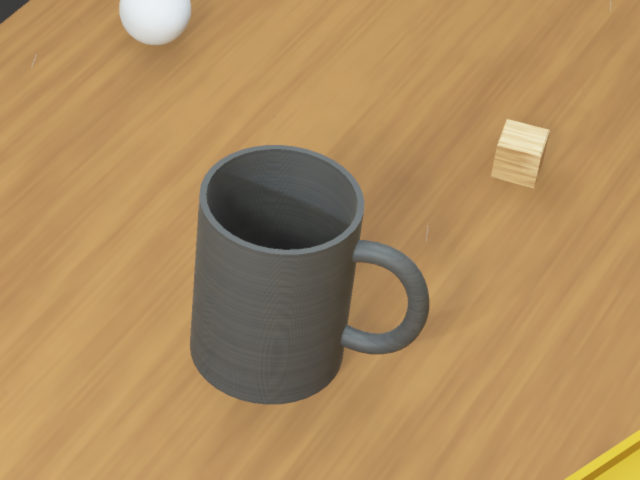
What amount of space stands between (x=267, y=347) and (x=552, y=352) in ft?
0.50

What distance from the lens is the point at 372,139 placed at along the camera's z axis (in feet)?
3.35

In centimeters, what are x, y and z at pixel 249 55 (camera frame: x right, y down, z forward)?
(-4.0, -10.3, 106.5)

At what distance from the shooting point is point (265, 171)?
86.7cm

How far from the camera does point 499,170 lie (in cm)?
100.0

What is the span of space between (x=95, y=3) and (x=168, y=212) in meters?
0.18

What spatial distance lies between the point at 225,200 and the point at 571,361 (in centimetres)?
18.6

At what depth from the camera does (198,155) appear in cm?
99.7

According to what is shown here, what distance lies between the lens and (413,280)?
2.742 feet

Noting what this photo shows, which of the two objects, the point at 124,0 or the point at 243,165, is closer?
the point at 243,165

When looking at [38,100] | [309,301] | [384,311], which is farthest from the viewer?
[38,100]

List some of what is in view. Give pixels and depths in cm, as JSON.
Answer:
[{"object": "cube", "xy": [520, 153], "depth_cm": 98.9}]

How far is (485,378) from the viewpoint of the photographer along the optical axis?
0.90m

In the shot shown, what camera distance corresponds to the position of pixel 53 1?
1085 mm

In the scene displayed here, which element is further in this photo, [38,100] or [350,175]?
[38,100]

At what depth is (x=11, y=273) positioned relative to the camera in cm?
92.0

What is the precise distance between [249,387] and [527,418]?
130 mm

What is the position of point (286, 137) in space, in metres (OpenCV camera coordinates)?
(-0.018, -0.055, 1.015)
